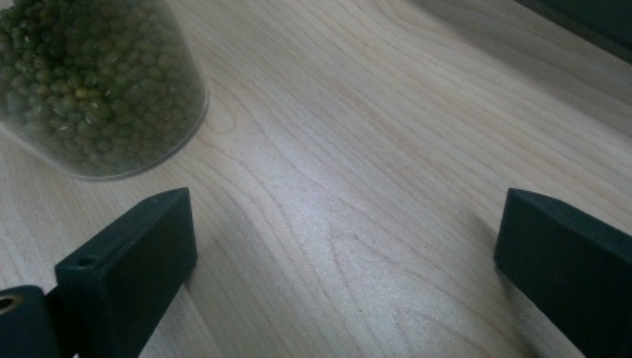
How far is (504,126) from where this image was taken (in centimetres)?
13.3

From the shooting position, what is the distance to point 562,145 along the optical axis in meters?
0.127

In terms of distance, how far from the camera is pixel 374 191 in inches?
4.78

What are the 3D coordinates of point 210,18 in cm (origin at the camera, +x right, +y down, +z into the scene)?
(-5.5, -8.4, 16.9)

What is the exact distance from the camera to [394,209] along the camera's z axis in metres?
0.118

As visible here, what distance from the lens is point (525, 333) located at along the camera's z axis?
0.085 metres

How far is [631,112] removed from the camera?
134mm

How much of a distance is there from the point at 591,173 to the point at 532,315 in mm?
70

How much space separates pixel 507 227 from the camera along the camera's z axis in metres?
0.084

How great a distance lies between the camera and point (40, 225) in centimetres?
11.9

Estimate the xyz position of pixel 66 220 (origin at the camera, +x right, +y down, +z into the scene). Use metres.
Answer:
(-0.093, 0.015, 0.120)

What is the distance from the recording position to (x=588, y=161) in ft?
0.406

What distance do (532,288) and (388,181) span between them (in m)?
0.058

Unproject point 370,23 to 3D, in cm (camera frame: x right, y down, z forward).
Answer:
(2.8, -7.9, 16.4)
